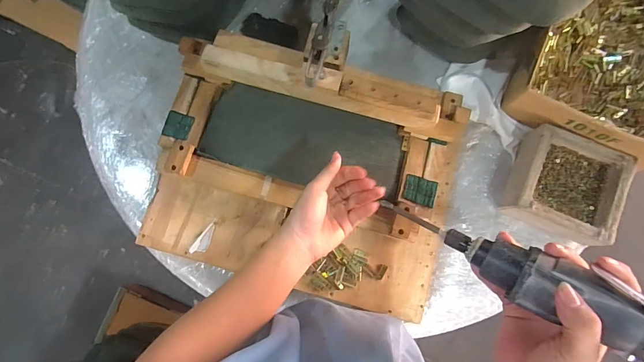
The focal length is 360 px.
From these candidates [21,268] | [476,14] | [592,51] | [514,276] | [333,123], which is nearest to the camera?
[514,276]

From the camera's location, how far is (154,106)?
72.5 cm

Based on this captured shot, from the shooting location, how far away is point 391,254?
2.143 feet

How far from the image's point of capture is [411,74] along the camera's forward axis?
740 mm

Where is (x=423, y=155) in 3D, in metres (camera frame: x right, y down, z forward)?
(0.184, -0.046, 0.644)

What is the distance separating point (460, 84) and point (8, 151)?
5.982ft

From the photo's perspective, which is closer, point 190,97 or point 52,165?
point 190,97

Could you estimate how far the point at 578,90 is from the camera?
72.5 cm

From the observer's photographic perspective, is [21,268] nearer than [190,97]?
No

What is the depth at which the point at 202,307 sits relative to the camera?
1.280 ft

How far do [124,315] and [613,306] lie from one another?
145.8 centimetres

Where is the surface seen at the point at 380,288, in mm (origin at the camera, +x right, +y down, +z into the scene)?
(106, 195, 644)

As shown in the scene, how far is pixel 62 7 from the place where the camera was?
1.471 metres

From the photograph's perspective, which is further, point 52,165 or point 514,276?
point 52,165

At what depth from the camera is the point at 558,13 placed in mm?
479

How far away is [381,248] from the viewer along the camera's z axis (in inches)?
25.86

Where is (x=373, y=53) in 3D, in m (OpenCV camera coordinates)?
(0.107, -0.267, 0.745)

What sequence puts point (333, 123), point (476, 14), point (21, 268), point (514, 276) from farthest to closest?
point (21, 268) > point (333, 123) > point (476, 14) > point (514, 276)

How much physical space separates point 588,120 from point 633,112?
0.192m

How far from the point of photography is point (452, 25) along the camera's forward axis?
0.600 metres

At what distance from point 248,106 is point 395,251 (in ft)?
1.249

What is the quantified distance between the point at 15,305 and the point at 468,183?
1.826 meters

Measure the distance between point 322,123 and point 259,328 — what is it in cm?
36.4
